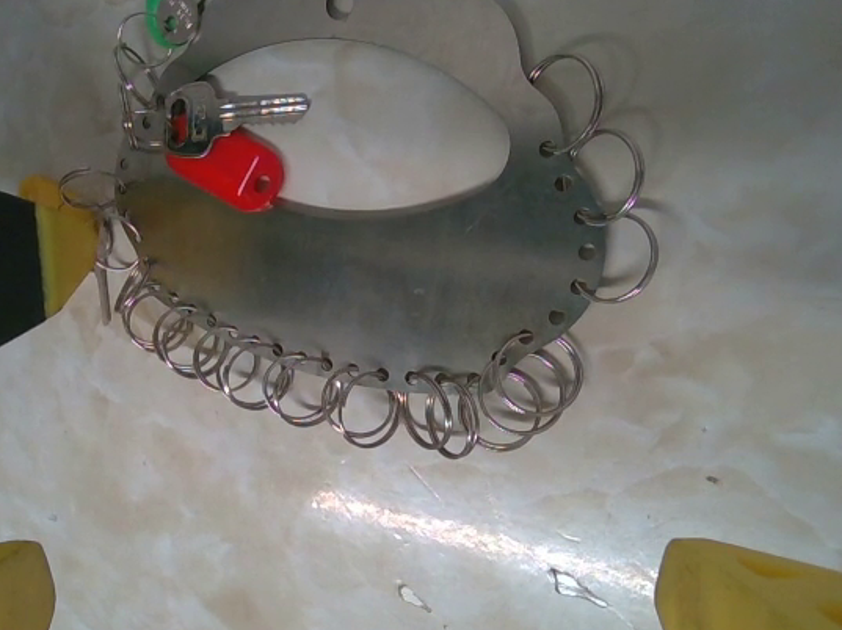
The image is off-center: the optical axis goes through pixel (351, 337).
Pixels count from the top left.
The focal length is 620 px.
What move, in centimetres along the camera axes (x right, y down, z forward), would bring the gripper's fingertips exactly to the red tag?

(-3.6, -9.0, 10.7)

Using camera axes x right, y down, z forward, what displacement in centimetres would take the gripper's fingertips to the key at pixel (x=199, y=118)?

(-5.1, -10.9, 11.2)

